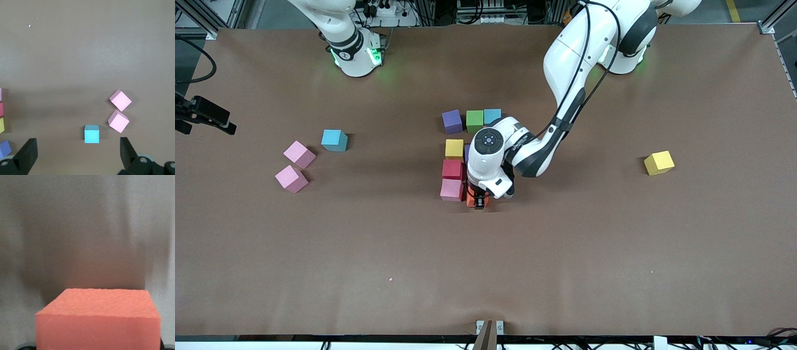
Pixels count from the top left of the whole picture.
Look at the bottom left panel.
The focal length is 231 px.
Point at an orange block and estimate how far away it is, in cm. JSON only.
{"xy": [98, 336], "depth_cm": 10.4}
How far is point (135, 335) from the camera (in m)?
0.10
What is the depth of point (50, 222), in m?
0.15
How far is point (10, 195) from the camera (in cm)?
14.2
